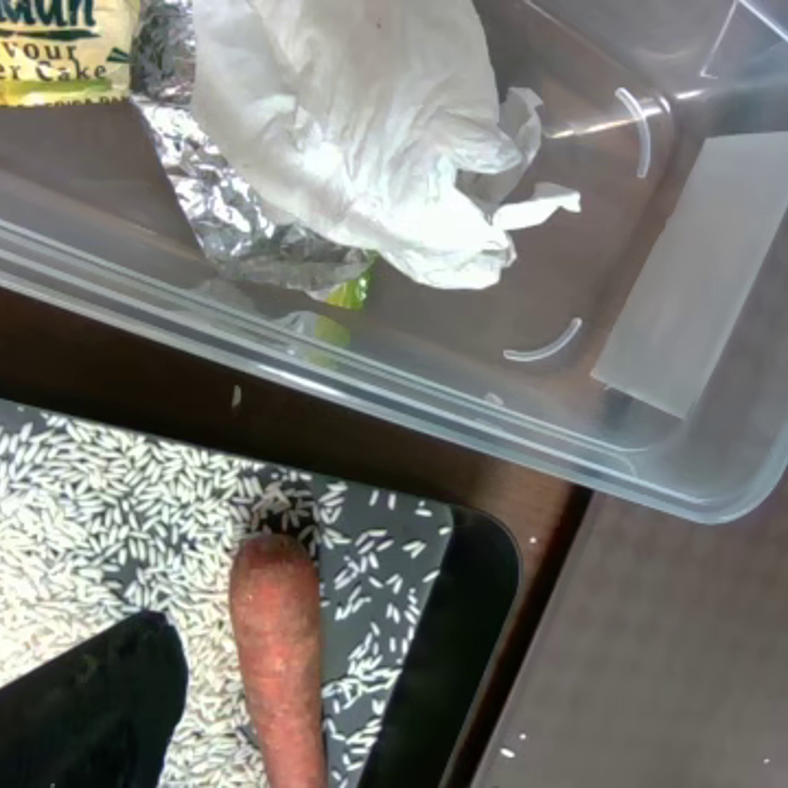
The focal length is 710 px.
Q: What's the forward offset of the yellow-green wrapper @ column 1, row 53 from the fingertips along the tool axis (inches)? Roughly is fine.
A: 5 inches
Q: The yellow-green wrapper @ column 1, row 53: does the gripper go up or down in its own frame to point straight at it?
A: up
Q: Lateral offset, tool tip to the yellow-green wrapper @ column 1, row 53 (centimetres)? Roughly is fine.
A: 12 centimetres left
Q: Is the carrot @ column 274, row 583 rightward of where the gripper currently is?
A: nope
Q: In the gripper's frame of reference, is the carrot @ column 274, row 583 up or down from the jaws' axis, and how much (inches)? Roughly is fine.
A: 3 inches down
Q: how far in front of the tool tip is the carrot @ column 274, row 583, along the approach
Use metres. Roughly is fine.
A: 0.09 metres
